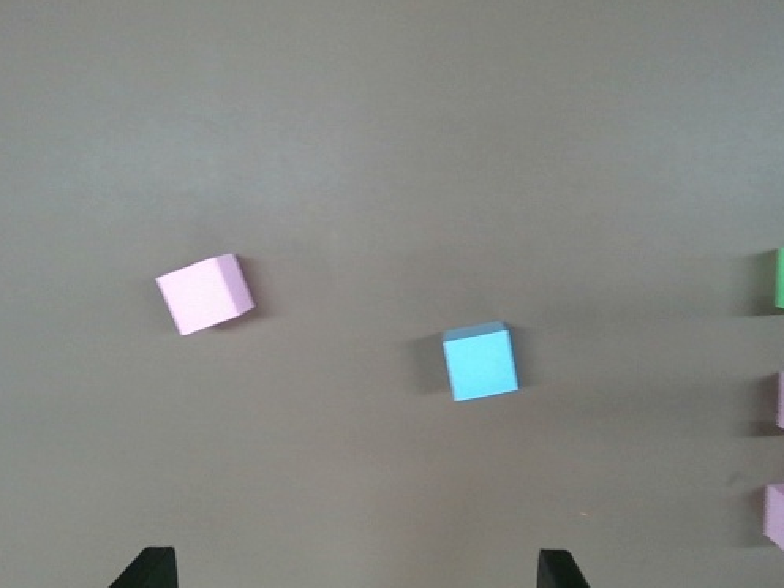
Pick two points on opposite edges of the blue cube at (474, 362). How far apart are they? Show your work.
Real size: about 6.4 cm
Endpoints: (446, 368), (513, 355)
Apparent size = sqrt((513 - 446)^2 + (368 - 355)^2) = 68 px
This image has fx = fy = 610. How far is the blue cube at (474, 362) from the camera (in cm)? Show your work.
Depth = focal length * real size / apparent size = 610 * 6.4 / 68 = 57.4 cm
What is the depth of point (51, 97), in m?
0.610
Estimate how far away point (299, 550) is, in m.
0.705
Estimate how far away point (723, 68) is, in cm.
57.5
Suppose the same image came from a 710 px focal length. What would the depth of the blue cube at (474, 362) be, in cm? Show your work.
Depth = focal length * real size / apparent size = 710 * 6.4 / 68 = 66.8 cm
